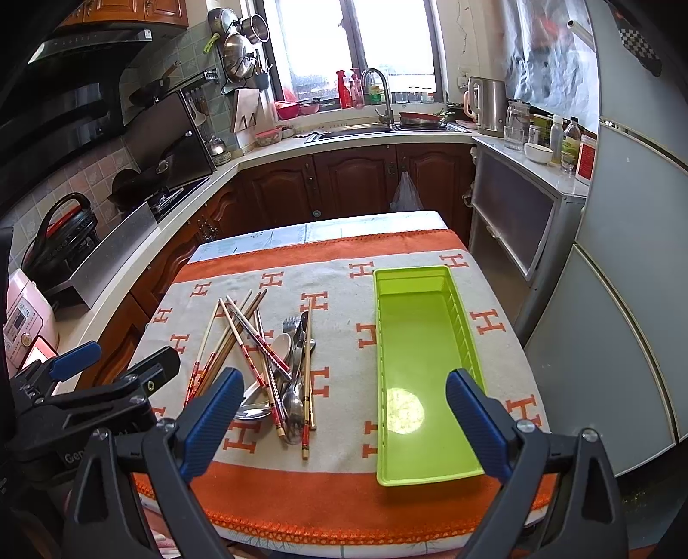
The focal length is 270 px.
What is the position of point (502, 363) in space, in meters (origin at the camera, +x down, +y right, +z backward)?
(0.089, 0.209, -0.298)

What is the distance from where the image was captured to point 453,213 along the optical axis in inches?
46.62

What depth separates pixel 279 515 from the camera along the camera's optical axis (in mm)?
204

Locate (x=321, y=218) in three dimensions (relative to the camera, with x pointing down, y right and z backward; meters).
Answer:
(-0.378, -0.111, -1.232)

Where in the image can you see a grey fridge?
[624, 301]

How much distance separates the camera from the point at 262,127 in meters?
1.252

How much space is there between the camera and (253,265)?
0.542 meters

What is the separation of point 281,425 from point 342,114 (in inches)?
64.25

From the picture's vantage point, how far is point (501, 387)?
27.5 centimetres

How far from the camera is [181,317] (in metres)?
0.459

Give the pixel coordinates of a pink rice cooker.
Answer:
[26,327]

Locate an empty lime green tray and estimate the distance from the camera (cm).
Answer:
(419, 366), 32.0 cm

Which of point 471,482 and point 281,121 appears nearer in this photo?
point 471,482

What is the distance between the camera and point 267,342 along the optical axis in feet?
1.266

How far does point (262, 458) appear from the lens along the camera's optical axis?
257mm

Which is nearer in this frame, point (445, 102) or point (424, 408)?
point (424, 408)

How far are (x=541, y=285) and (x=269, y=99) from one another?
5.506ft

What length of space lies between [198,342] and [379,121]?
4.908ft

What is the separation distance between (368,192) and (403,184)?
16.6cm

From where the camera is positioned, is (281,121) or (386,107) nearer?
(386,107)
